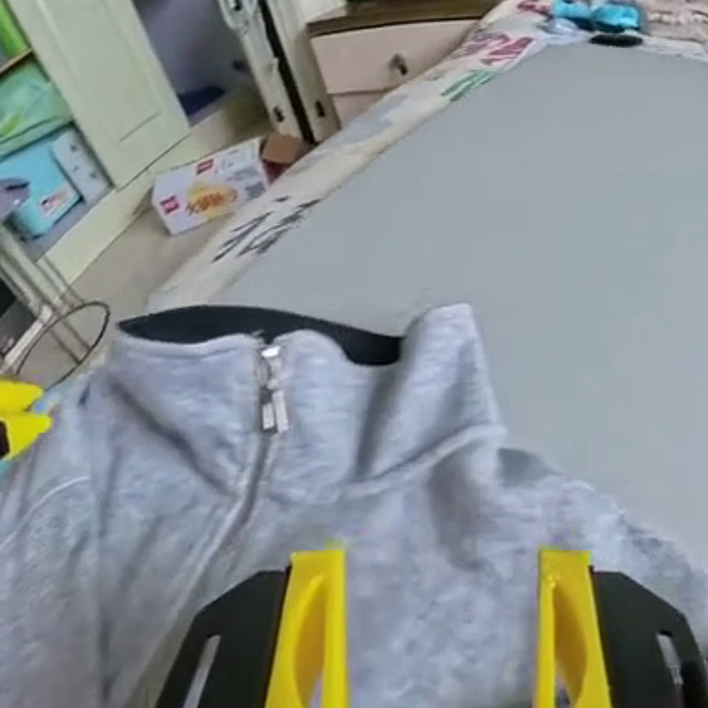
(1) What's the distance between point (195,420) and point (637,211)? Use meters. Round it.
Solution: 0.41 m
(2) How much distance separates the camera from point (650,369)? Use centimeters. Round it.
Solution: 31 cm
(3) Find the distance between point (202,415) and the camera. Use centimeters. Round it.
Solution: 33 cm
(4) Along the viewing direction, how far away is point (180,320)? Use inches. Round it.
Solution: 14 in
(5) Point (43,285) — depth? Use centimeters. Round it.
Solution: 195 cm
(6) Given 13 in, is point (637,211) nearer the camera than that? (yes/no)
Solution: No
